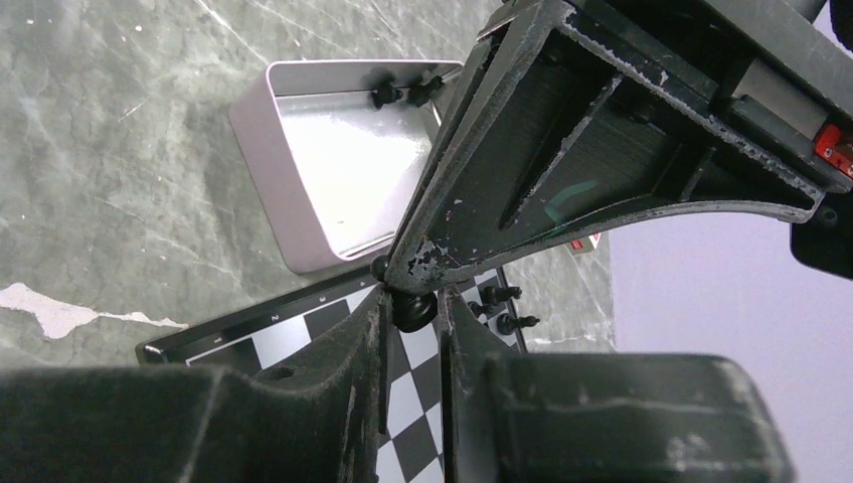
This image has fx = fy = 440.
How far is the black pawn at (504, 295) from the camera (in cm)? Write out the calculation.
True span ≈ 3.3 cm
Edges: (481, 295), (520, 295)
Span in the image = 520 − 481 = 39 px
Distance from the camera = focal length × true span ÷ span in the image = 440 × 3.3 ÷ 39 = 37.2 cm
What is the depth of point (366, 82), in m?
0.325
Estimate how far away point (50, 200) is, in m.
0.192
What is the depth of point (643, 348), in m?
0.566
